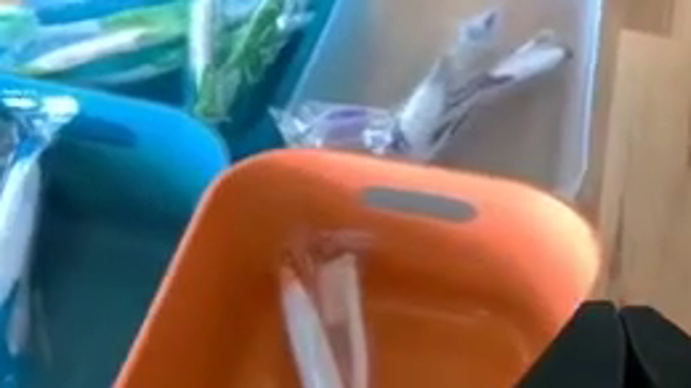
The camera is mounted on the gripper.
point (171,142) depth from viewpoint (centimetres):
36.2
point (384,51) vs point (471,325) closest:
point (471,325)
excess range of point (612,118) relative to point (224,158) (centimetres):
11.9
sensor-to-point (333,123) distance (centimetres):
36.1
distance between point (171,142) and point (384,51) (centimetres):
16.2
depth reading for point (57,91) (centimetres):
36.4
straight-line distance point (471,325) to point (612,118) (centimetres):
16.1
